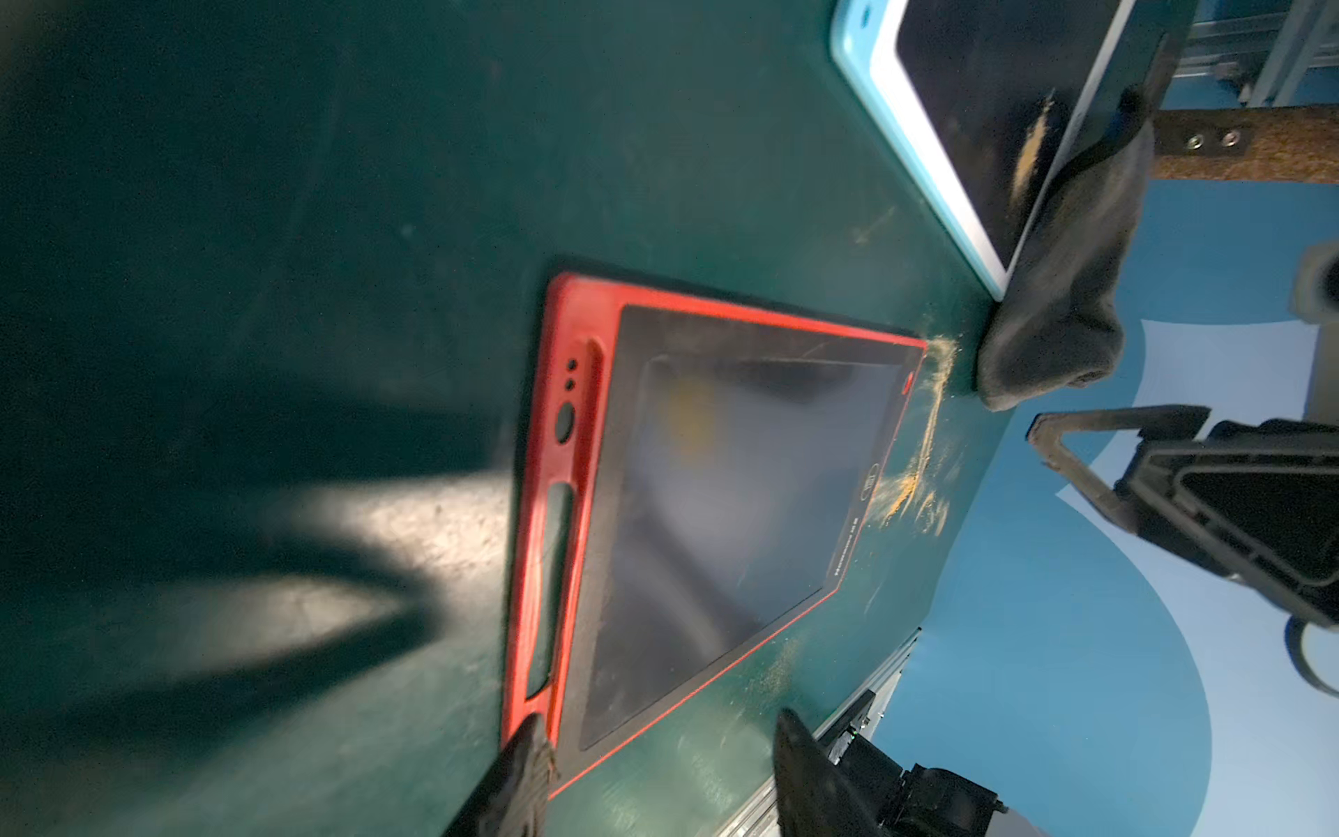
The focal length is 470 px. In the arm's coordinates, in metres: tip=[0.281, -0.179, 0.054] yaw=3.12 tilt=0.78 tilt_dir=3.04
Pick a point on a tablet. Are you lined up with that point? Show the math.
Tablet: at (713, 416)
Spot straight below the gripper: (557, 603)
Error right in the image: about 0.055 m
Error up in the image: about 0.030 m
Image right, in the arm's axes = (cos(yaw), sin(yaw)) = (cos(3.12), sin(3.12)) = (-1.000, 0.022)
Image up, in the arm's axes = (-sin(yaw), cos(yaw)) = (-0.022, -1.000)
Move = error right * image right + error up * image up = 0.055 * (-1.000, 0.022) + 0.030 * (-0.022, -1.000) = (-0.056, -0.029) m
Goal = tip + move = (0.281, -0.179) + (-0.056, -0.029) = (0.225, -0.208) m
Length of the move = sqrt((-0.056)^2 + (-0.029)^2) = 0.063 m
Lined up (within 0.02 m)? 0.063 >= 0.02, so no
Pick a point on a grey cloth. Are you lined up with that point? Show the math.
Grey cloth: at (1053, 344)
Spot straight below the gripper: (557, 603)
Error right in the image: about 0.344 m
Error up in the image: about -0.008 m (measured parallel to the ground, though from here the point appears above the landing spot)
Image right, in the arm's axes = (cos(yaw), sin(yaw)) = (cos(3.12), sin(3.12)) = (-1.000, 0.022)
Image up, in the arm's axes = (-sin(yaw), cos(yaw)) = (-0.022, -1.000)
Move = error right * image right + error up * image up = 0.344 * (-1.000, 0.022) + (-0.008) * (-0.022, -1.000) = (-0.344, 0.016) m
Goal = tip + move = (0.281, -0.179) + (-0.344, 0.016) = (-0.063, -0.163) m
Length of the move = sqrt((-0.344)^2 + 0.016^2) = 0.344 m
Lined up (within 0.02 m)? 0.344 >= 0.02, so no
